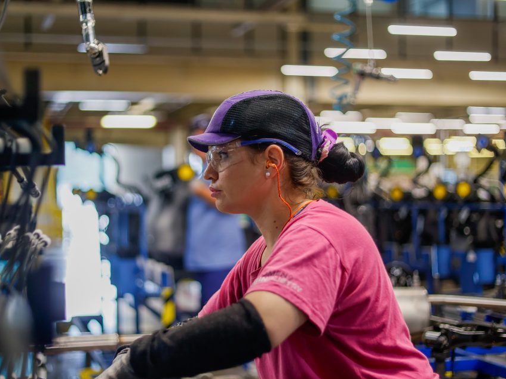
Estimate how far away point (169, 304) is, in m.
5.441
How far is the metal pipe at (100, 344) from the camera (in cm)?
200.4
